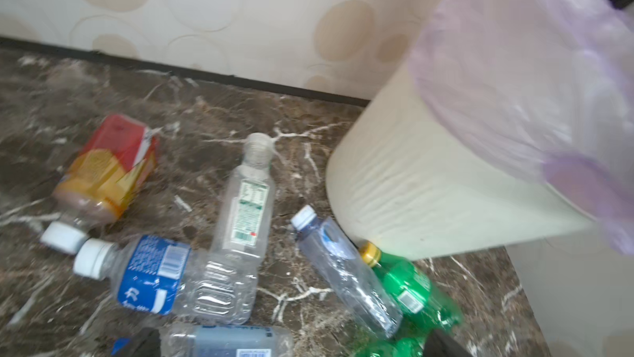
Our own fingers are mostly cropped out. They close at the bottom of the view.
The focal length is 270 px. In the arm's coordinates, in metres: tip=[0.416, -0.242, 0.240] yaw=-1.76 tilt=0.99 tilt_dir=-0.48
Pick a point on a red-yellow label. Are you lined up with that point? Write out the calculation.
Red-yellow label: at (108, 170)
Spot straight below the gripper: (207, 340)
Error right in the picture ≈ -0.112 m
Error up in the picture ≈ 0.136 m
Picture right, in the arm's axes = (cos(yaw), sin(yaw)) = (cos(-1.76), sin(-1.76)) = (-0.188, -0.982)
Picture up, in the arm's axes = (-sin(yaw), cos(yaw)) = (0.982, -0.188)
Move = error right × picture right + error up × picture up = -0.112 × (-0.188, -0.982) + 0.136 × (0.982, -0.188) = (0.155, 0.084) m
Goal = tip + move = (0.416, -0.242) + (0.155, 0.084) = (0.571, -0.158) m
Length of the move = √(0.155² + 0.084²) = 0.176 m
Lined up (within 0.02 m)? 0.176 ≥ 0.02, so no
